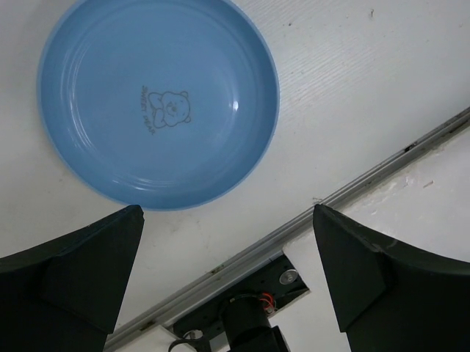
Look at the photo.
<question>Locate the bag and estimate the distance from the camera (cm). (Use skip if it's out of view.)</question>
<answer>skip</answer>
<question>Give a pixel on a metal rail, and its distance along the optical axis in cm. (Use skip if it's out of view.)</question>
<answer>(x=368, y=174), 39 cm</answer>
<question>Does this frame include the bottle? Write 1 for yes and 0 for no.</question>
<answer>0</answer>
